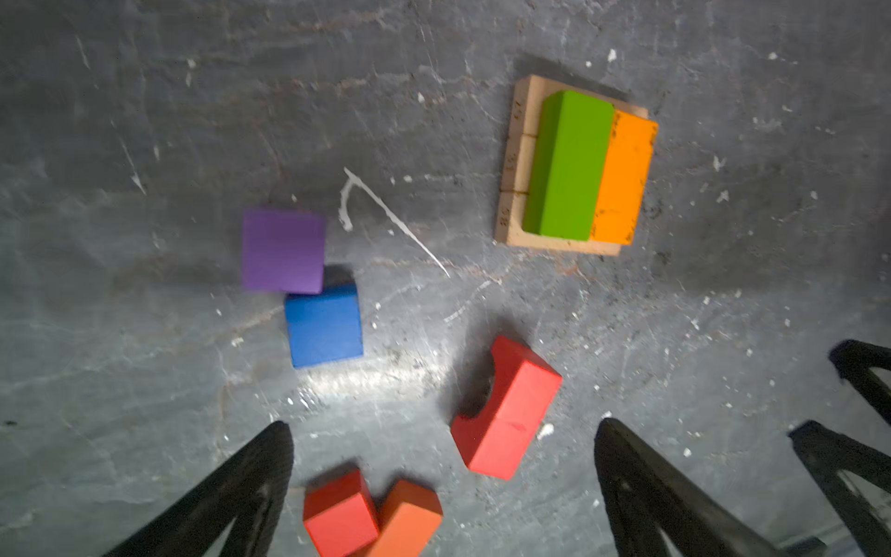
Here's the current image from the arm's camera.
Looking at the gripper, is the red arched block at (x=506, y=410) off to its left or its right? Return JSON. Answer: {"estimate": "right"}
if the hand moves 4 in straight ahead, does it still fall short of the red arched block at (x=506, y=410)
Return JSON. Answer: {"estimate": false}
